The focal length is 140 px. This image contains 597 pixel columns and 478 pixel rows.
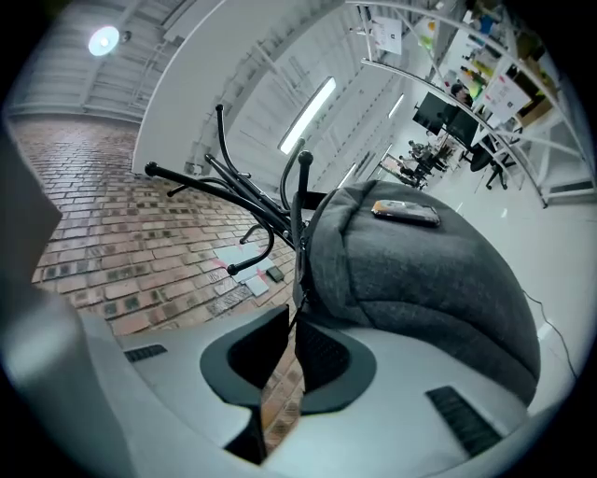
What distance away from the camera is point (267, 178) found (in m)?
2.28

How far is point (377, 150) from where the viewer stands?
4956 millimetres

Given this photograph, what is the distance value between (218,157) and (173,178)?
1560 millimetres

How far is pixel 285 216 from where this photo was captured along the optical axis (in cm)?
25.4

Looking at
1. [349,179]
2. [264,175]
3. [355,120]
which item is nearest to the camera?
[264,175]

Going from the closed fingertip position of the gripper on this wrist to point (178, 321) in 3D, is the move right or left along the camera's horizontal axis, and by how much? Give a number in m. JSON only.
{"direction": "left", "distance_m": 0.352}

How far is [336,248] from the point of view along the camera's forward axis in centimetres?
10.0

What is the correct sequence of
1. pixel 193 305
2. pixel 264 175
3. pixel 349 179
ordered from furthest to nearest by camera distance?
pixel 349 179
pixel 264 175
pixel 193 305

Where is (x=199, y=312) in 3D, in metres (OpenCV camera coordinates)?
(-0.323, 0.247, 0.384)

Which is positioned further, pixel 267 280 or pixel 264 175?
pixel 264 175

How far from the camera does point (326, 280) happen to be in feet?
0.32

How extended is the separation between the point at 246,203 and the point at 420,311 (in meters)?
0.27

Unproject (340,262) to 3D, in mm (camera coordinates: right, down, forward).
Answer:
(32, 18, 97)

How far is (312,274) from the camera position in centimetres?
10.4

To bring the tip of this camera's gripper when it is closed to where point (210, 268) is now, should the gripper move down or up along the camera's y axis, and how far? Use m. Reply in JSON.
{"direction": "down", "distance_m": 0.078}

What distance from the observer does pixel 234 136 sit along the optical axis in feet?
4.49

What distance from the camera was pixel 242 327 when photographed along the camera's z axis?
67 mm

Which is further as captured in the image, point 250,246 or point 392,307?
point 250,246

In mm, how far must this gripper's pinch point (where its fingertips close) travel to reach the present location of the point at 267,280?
626

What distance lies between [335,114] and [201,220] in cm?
308.8

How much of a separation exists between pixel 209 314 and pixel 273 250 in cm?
59.3

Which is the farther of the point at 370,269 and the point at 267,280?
the point at 267,280

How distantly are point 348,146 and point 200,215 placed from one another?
416.9cm

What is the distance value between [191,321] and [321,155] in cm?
348.0

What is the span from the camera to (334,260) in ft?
0.33

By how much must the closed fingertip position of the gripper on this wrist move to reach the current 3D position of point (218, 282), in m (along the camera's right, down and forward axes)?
(-0.311, 0.129, 0.418)

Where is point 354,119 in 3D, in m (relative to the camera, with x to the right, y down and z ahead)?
(1.421, -2.932, 2.725)
